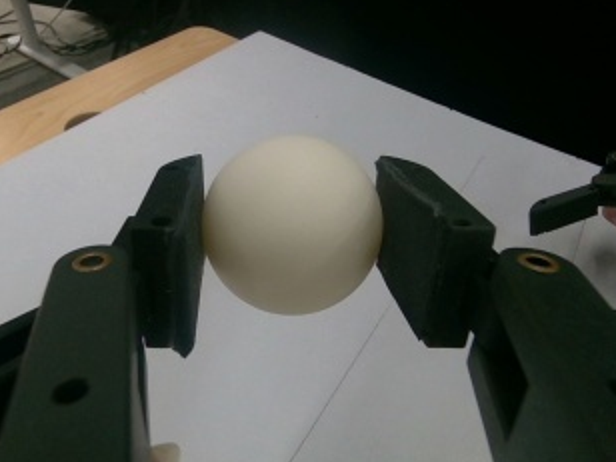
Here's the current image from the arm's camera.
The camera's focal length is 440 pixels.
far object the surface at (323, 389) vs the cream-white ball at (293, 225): the surface at (323, 389)
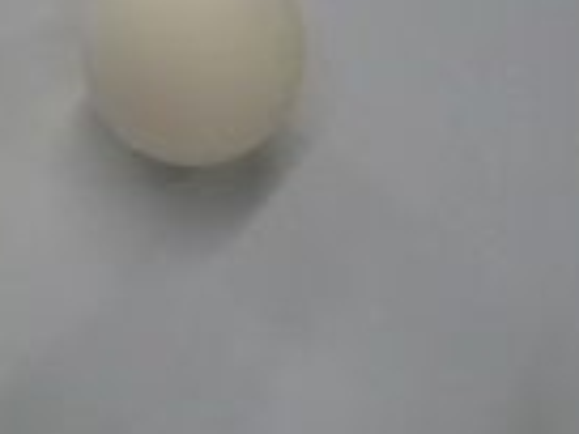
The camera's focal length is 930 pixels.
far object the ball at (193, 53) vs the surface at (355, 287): the surface at (355, 287)
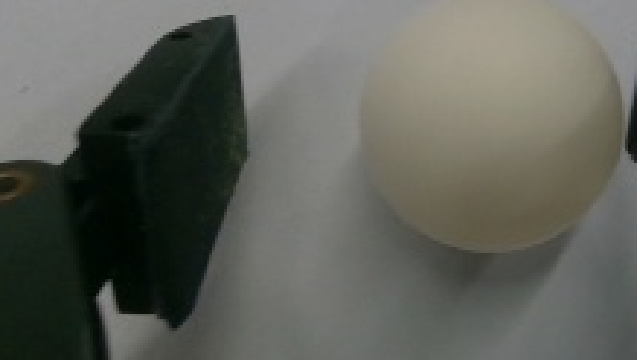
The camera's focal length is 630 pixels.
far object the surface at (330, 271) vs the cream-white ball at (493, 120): the surface at (330, 271)
